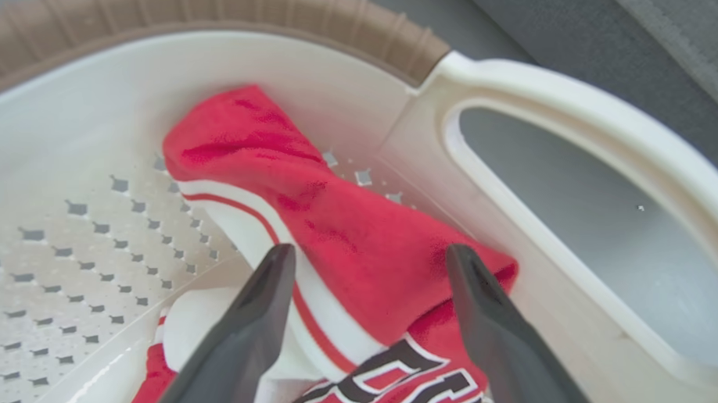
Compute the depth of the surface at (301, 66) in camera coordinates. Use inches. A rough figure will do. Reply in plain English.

The camera is separated from the surface at (301, 66) by 4 in.

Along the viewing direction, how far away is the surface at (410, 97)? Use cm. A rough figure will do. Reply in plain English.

Seen from the camera, the surface at (410, 97) lies at a depth of 9 cm.

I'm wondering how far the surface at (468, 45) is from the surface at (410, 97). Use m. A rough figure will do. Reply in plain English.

The distance of the surface at (410, 97) from the surface at (468, 45) is about 0.23 m.

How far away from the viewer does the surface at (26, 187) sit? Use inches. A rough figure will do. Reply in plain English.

The camera is separated from the surface at (26, 187) by 4 in.

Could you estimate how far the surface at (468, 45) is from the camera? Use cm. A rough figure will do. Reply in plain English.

Measured from the camera, the surface at (468, 45) is 29 cm away.

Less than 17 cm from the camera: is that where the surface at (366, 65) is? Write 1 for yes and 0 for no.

1

